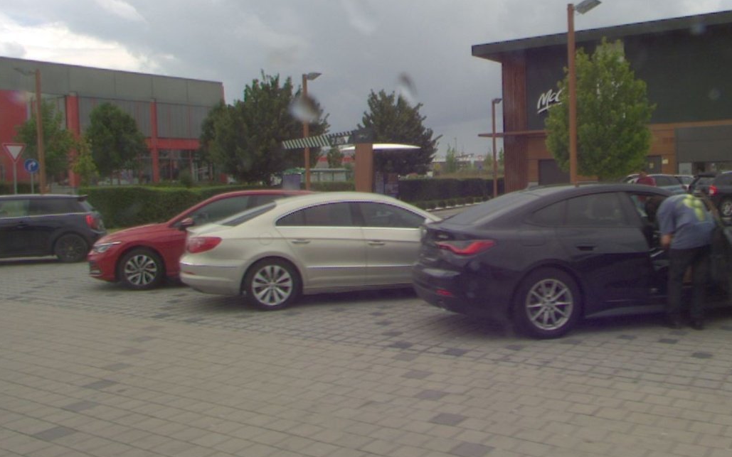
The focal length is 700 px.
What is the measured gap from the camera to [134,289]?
1100cm

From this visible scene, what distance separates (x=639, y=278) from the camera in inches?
263

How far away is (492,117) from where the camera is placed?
39.6 metres

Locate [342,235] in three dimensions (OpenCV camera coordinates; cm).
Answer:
(-28, 9, 898)

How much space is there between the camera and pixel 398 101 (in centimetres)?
4158

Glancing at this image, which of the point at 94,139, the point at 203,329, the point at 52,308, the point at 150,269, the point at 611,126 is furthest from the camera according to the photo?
the point at 94,139

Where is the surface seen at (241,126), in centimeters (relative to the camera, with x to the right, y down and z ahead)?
(-569, -456, 3333)

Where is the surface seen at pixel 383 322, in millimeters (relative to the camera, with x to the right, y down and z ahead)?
(212, 996, 7814)

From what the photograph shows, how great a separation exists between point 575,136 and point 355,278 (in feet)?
35.0

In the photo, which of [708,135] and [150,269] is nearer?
[150,269]

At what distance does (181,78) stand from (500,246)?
73.7m

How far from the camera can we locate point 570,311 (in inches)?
255

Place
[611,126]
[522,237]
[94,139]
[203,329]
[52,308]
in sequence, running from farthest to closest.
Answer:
1. [94,139]
2. [611,126]
3. [52,308]
4. [203,329]
5. [522,237]

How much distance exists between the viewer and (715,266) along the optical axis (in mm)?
6170

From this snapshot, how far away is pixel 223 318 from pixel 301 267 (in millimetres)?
1087

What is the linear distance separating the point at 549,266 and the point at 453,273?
101cm

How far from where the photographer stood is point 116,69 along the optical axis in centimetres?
6948

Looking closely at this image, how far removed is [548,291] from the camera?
665cm

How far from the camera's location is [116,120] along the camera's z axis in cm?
5965

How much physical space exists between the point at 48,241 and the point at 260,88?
20499 mm

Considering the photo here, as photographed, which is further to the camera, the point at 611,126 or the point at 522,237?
the point at 611,126

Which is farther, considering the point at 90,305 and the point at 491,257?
the point at 90,305

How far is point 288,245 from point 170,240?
3.05 m
